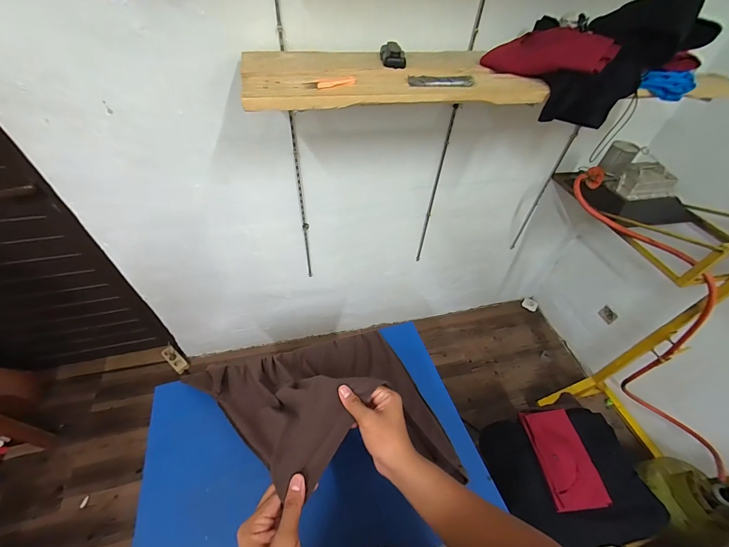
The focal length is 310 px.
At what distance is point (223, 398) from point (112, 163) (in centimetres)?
71.7

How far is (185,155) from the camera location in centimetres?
88.8

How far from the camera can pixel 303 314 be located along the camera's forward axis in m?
1.648

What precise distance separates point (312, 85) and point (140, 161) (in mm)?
615

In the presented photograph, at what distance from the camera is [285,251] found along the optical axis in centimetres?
123.0

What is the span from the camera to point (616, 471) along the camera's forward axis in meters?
0.945

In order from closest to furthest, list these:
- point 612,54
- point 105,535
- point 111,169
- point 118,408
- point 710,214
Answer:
point 612,54, point 111,169, point 710,214, point 105,535, point 118,408

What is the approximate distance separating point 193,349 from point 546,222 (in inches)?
76.77

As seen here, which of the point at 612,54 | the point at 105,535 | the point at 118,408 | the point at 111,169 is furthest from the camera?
the point at 118,408

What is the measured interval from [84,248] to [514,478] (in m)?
1.727

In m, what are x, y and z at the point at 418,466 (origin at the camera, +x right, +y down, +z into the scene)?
(0.072, 0.260, 0.418)

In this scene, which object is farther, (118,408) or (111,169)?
(118,408)

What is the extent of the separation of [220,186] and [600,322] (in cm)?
180.8

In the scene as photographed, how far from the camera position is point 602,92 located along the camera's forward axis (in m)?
0.612

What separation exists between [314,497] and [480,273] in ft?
4.510

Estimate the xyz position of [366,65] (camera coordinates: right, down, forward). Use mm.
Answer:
(6, -464, 691)

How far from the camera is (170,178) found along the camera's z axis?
0.928 m

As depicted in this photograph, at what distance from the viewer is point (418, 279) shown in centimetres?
159.3

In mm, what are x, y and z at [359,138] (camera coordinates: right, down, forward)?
(-16, -471, 1083)

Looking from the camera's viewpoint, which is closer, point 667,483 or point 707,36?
point 707,36

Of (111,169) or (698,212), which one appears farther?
(698,212)

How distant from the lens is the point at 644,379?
1.252 m

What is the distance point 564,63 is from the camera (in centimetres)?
63.8
